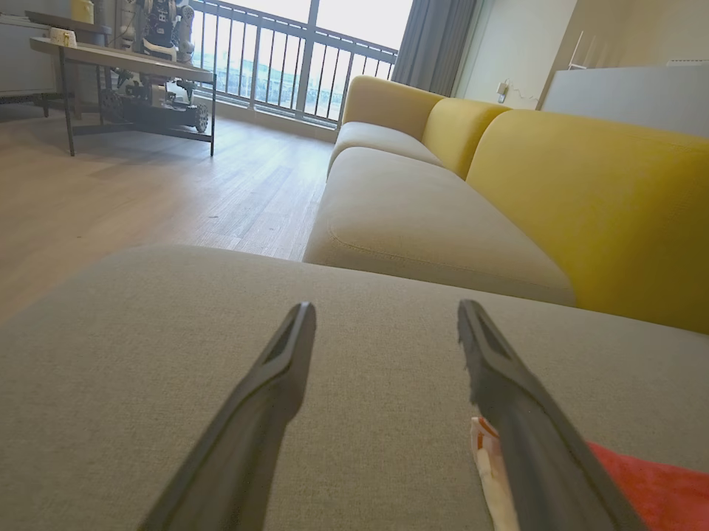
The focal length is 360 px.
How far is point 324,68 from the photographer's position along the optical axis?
145.24 inches

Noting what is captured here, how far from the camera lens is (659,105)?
1.024 metres

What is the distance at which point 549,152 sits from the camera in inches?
40.86

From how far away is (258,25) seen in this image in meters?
3.558

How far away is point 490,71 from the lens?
100.07 inches

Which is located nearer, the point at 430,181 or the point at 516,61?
the point at 430,181

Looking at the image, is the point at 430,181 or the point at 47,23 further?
the point at 47,23

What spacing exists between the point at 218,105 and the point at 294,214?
2.581 m

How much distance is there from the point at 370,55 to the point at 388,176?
9.942 feet

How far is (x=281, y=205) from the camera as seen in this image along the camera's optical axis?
178.5cm

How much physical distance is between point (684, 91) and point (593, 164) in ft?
1.477

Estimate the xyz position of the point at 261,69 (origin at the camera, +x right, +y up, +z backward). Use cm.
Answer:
(-90.9, 194.3, -371.5)

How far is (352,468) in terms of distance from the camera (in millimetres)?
226

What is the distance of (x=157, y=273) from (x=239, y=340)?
0.506 feet

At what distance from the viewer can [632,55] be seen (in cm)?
153.0

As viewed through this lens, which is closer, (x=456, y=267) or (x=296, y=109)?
(x=456, y=267)

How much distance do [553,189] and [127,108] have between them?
8.795 feet

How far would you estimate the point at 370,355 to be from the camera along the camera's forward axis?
32.5 centimetres

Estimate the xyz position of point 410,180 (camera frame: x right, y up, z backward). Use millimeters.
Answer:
(188, 280, -1190)

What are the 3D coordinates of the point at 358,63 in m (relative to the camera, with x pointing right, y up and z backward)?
(0.047, 2.000, -3.646)

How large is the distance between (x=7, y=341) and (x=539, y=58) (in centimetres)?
230.4

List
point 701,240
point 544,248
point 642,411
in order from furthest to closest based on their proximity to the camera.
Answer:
point 544,248
point 701,240
point 642,411

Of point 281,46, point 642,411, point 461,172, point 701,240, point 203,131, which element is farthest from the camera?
point 281,46
